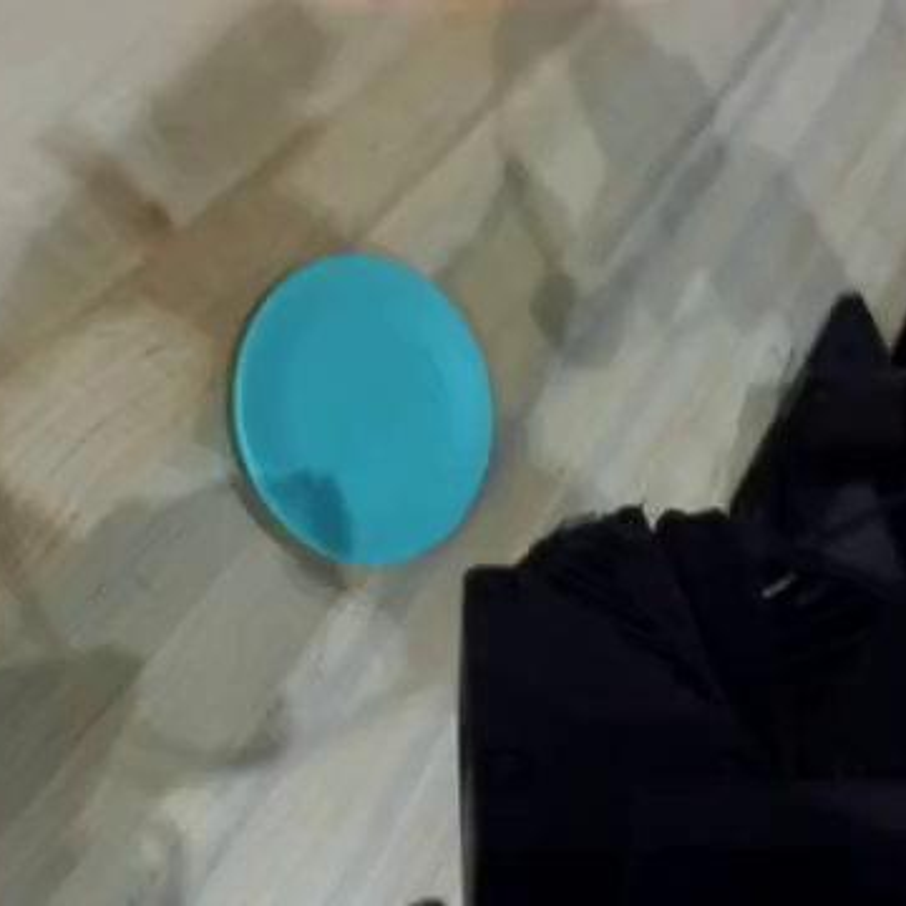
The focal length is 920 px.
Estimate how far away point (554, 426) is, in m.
0.41
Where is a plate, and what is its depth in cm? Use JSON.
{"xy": [366, 406], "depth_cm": 34.1}
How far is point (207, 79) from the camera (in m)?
0.31
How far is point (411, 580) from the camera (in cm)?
35.6
